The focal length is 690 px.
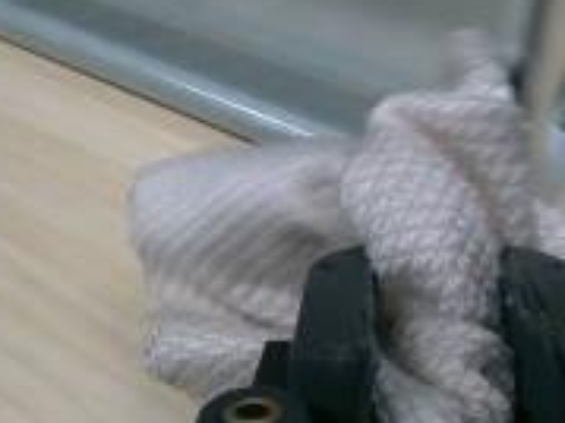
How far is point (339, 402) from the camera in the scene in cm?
7.2

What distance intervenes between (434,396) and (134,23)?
6.13 inches

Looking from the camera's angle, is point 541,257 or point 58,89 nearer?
point 541,257

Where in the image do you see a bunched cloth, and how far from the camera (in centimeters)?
[402,219], 9.2 centimeters

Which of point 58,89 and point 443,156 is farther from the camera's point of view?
point 58,89

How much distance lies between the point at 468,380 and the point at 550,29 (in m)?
0.12

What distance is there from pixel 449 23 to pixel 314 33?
36mm

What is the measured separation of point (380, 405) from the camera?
0.260ft

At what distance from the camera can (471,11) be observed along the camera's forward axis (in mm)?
181

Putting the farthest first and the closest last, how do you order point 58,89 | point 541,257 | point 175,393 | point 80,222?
1. point 58,89
2. point 80,222
3. point 175,393
4. point 541,257

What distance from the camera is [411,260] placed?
0.293 ft

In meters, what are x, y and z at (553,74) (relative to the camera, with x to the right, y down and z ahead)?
(0.067, -0.034, 0.163)

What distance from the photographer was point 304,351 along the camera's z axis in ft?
0.24

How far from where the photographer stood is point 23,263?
163mm

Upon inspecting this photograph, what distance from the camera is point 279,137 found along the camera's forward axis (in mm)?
169

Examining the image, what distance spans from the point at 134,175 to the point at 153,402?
59 mm

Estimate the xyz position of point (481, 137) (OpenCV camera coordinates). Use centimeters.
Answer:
(2.8, -1.1, 9.6)

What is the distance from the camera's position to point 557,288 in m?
0.08
